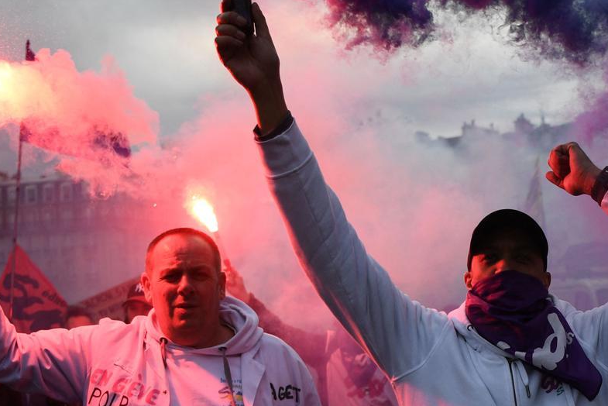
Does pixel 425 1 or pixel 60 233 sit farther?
pixel 60 233

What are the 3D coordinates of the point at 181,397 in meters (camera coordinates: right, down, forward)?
(-0.46, 0.73, 2.95)

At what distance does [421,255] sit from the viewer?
948 cm

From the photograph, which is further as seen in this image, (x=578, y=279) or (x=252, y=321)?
(x=578, y=279)

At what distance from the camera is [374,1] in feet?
18.7

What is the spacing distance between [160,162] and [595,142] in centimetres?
422

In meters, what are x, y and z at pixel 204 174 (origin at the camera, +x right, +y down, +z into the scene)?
(-1.07, -0.31, 8.54)

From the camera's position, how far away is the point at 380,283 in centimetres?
225

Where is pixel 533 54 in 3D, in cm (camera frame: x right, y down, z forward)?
(187, -121, 643)

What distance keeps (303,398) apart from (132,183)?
15.2ft

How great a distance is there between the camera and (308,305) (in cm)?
901

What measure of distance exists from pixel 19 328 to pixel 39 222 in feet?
38.5

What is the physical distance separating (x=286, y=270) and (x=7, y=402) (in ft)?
18.1

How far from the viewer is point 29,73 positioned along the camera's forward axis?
4807 millimetres

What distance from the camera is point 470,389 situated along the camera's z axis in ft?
7.32

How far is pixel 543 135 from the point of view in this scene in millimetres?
8864

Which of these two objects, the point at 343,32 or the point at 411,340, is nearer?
the point at 411,340

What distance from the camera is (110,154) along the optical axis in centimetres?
650

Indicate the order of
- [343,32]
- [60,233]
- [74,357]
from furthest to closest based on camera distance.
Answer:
1. [60,233]
2. [343,32]
3. [74,357]

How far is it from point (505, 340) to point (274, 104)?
3.26 ft

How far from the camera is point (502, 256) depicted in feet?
8.08

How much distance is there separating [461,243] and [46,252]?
41.3 ft

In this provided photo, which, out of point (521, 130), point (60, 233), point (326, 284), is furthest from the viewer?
point (60, 233)
